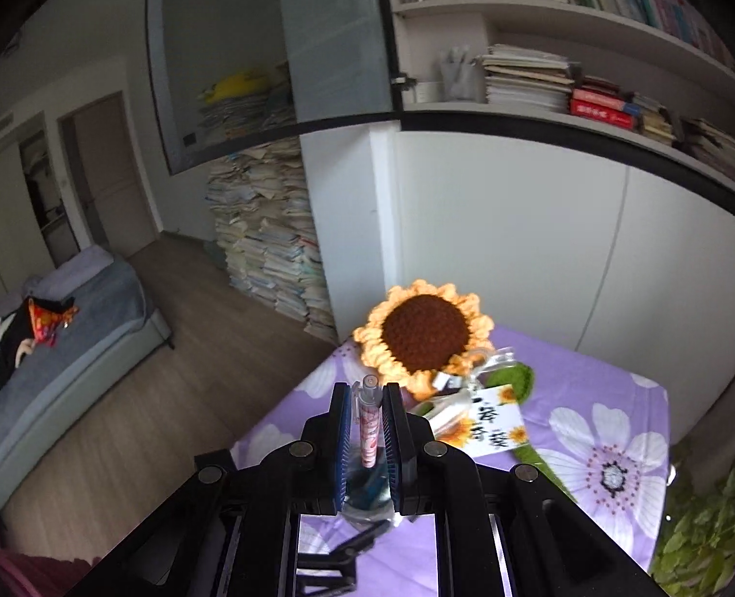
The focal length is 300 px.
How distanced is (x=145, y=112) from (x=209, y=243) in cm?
198.7

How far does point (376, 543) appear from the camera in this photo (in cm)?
24.3

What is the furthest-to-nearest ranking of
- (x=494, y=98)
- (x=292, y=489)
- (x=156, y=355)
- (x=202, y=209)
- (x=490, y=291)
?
1. (x=202, y=209)
2. (x=156, y=355)
3. (x=490, y=291)
4. (x=494, y=98)
5. (x=292, y=489)

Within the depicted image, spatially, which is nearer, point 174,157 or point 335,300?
point 174,157

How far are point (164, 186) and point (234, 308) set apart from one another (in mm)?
2095

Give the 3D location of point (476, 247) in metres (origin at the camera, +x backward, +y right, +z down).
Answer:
(-0.667, 0.258, -0.123)

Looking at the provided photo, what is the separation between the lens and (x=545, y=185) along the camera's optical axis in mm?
493

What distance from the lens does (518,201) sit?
547 mm

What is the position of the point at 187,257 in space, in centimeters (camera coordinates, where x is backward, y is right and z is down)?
(-228.9, -158.4, -37.6)

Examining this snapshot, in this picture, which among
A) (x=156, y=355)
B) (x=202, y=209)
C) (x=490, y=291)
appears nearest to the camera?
(x=490, y=291)

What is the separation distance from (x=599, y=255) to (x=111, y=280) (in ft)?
5.903

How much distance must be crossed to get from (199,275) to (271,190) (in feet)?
4.196

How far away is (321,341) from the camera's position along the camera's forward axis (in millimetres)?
1276

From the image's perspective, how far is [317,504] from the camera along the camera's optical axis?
0.063m

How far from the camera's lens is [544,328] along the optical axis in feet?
2.156

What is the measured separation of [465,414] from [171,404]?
4.012 ft

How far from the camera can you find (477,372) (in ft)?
1.199

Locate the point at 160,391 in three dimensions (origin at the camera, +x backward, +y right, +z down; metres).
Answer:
(-1.079, -0.943, 0.413)

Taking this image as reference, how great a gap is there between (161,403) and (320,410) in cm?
107.9

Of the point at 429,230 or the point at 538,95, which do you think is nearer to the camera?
the point at 538,95

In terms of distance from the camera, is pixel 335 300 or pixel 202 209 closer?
pixel 335 300

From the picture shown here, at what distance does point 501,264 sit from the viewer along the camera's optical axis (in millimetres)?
650

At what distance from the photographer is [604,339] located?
55.9cm
